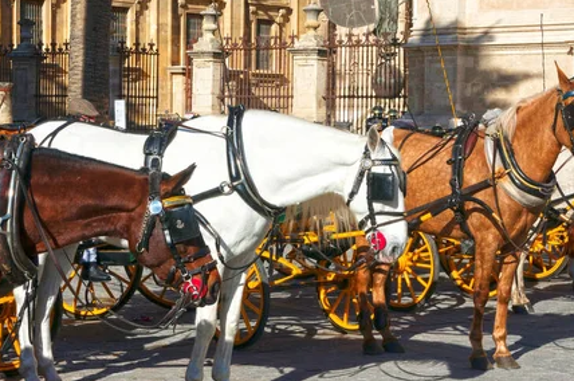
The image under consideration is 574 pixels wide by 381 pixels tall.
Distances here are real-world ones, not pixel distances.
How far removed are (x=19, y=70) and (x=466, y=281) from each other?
18.3 m

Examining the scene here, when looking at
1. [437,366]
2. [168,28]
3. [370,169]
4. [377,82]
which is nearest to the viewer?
[370,169]

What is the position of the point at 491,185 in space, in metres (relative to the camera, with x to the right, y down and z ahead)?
(1.59, -0.04, 9.51)

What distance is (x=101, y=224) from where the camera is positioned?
623 cm

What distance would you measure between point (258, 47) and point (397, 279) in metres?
11.5

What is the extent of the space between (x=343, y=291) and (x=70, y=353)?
253cm

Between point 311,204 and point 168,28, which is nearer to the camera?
point 311,204

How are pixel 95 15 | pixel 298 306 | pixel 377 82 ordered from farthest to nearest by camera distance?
1. pixel 377 82
2. pixel 95 15
3. pixel 298 306

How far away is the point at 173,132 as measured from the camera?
7.91 meters

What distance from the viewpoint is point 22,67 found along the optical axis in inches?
1136

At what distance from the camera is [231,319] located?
7846mm

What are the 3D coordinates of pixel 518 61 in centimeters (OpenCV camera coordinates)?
(399, -223, 2100)

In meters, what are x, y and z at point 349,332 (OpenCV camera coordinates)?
(0.55, 1.24, 10.76)

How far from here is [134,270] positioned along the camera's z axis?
10.9 m

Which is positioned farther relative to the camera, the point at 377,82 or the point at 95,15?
the point at 377,82

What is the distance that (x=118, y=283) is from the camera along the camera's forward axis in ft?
42.0

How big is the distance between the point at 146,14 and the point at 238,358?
29.3 metres

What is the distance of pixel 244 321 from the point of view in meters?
9.85

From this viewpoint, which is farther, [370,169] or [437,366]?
[437,366]

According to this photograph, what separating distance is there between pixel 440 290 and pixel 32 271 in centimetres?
810

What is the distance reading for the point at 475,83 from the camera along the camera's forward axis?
21.6m

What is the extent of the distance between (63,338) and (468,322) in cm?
375

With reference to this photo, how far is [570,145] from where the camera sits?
30.1 ft
